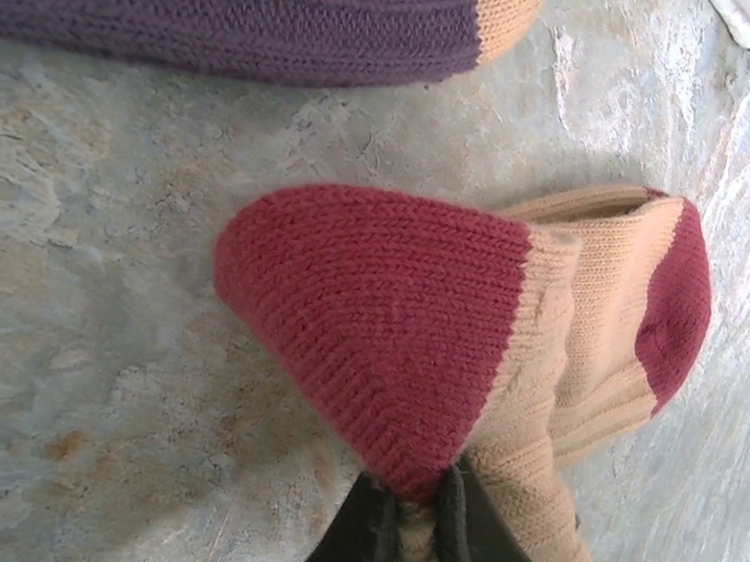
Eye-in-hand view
The Euclidean distance from the gripper fingertips to the beige sock seen at <604, 376> is 3.3 inches.
The Euclidean distance from the gripper fingertips to the dark purple sock seen at <257, 30> is 3.1 inches.
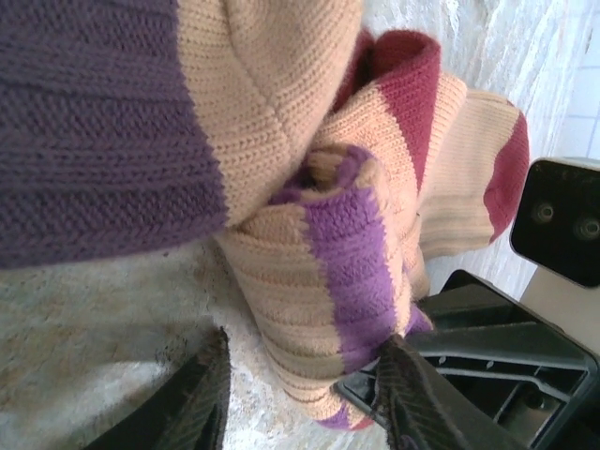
The Euclidean distance from the gripper fingertips to the dark purple sock seen at <85, 123> is 2.8 inches.
The Euclidean distance from the gripper fingertips to the purple-and-tan striped cuff seen at <347, 254> is 1.4 inches.
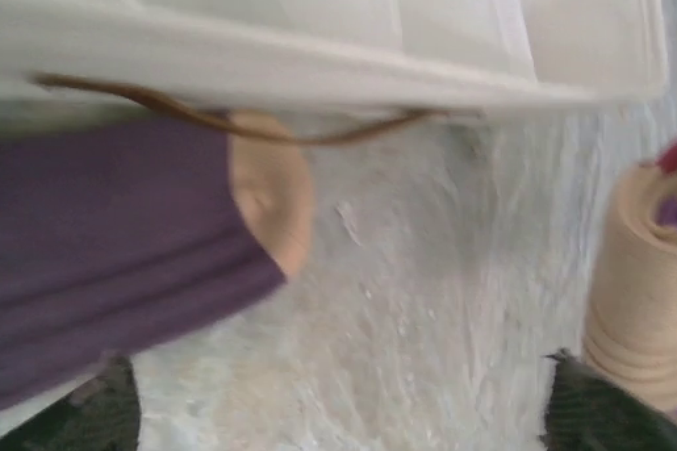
The Euclidean distance from the gripper fingertips to the beige sock seen at <668, 275> is 4.7 inches.
The Euclidean distance from the gripper fingertips to the purple sock seen at <65, 241> is 4.8 inches.
